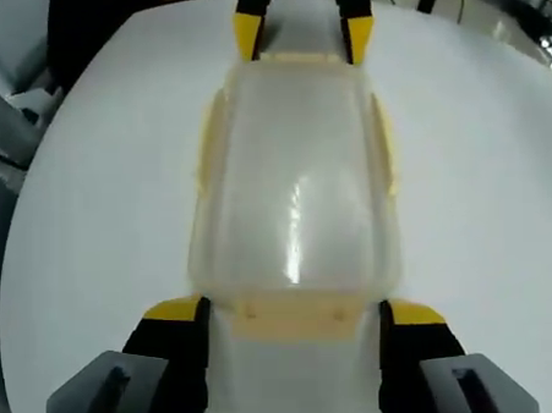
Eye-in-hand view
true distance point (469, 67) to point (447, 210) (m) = 0.20
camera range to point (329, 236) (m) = 0.13
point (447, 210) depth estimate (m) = 0.14
